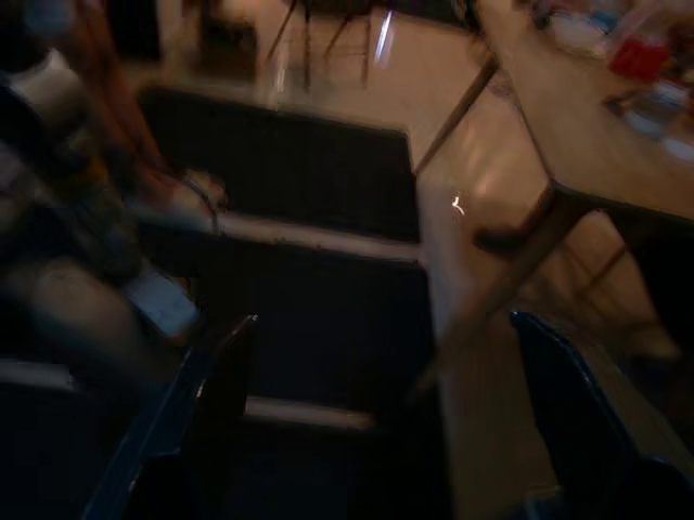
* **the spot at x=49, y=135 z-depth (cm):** 36.8
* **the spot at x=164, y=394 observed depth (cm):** 7.2
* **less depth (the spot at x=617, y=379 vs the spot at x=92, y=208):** spot at x=617, y=379
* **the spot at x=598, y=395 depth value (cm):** 7.4
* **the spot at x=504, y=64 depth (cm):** 102.5
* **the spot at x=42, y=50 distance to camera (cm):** 35.8
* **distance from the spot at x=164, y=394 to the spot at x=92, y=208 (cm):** 44.3
